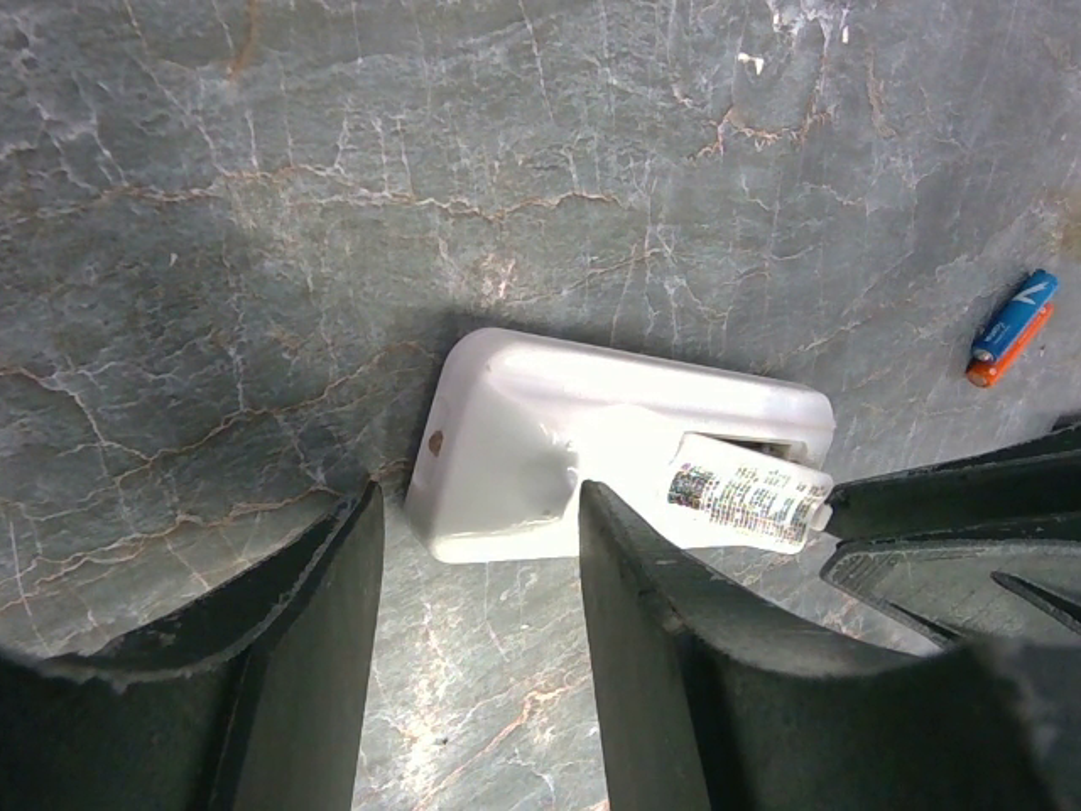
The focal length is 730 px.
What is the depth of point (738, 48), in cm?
16.0
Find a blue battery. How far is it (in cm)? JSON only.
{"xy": [1010, 321], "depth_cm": 28.2}
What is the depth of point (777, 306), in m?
0.20
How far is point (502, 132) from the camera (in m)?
0.14
